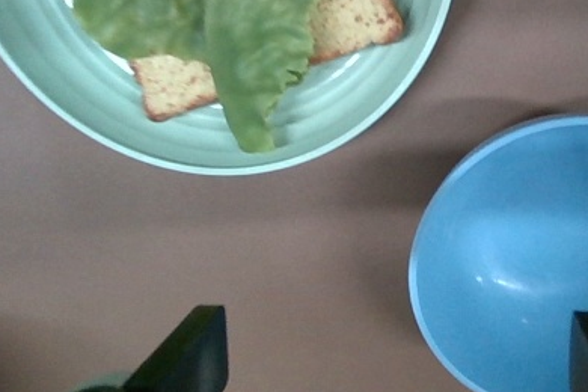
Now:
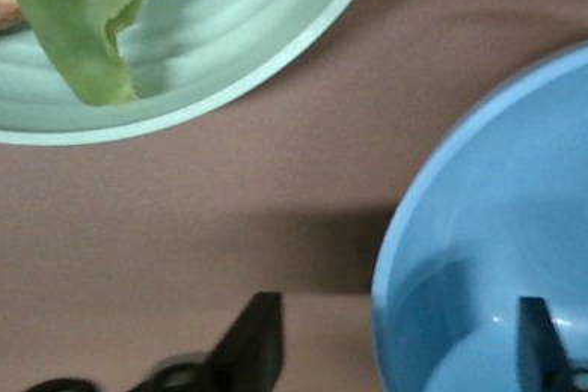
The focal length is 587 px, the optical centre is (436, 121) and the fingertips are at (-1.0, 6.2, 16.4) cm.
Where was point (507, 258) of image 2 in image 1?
[488, 248]
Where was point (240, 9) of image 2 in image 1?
[330, 96]
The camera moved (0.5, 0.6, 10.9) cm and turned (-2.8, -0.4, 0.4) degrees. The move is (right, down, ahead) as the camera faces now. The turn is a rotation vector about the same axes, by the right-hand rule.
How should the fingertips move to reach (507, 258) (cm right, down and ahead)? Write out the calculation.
Match in image 1: (488, 248)
Lens distortion: small
With the camera's turn undone = (488, 248) rotated by (2.8, 0.4, -0.4) degrees = (492, 218)
Parallax in y = 218 - 258 = -40 px
Pixels from centre = 218 - 121 = 97 px
Depth = (focal length * move down - pixels from centre * move ahead) / parallax = (587 * 0.6 - 97 * 10.9) / (-40) = (352.2 - 1057.3) / (-40) = -705.1 / (-40) = 17.6 cm
Right of the camera = (x - centre x) * depth / focal length = (507 - 436) * 17.6 / 587 = 2.1 cm
Down from the camera = (y - centre y) * depth / focal length = (258 - 121) * 17.6 / 587 = 4.1 cm
From the fingertips = (right, down, depth) - fingertips = (2.1, 4.1, 17.6) - (-1.0, 6.2, 16.4) = (3.1, -2.1, 1.2) cm
Between the fingers? no
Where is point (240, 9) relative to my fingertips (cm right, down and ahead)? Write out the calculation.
Match in image 1: (330, 96)
Lens distortion: small
With the camera's turn undone = (330, 96) rotated by (2.8, 0.4, -0.4) degrees = (334, 68)
Parallax in x = 334 - 240 = 94 px
Pixels from centre = 334 - 436 = -102 px
Depth = (focal length * move right - pixels from centre * move ahead) / parallax = (587 * 0.5 - (-102) * 10.9) / 94 = (293.5 - (-1111.8)) / 94 = 1405.3 / 94 = 14.9 cm
Right of the camera = (x - centre x) * depth / focal length = (240 - 436) * 14.9 / 587 = -5.0 cm
Down from the camera = (y - centre y) * depth / focal length = (9 - 121) * 14.9 / 587 = -2.8 cm
From the fingertips = (right, down, depth) - fingertips = (-5.0, -2.8, 14.9) - (-1.0, 6.2, 16.4) = (-4.0, -9.0, -1.5) cm
Between the fingers? no
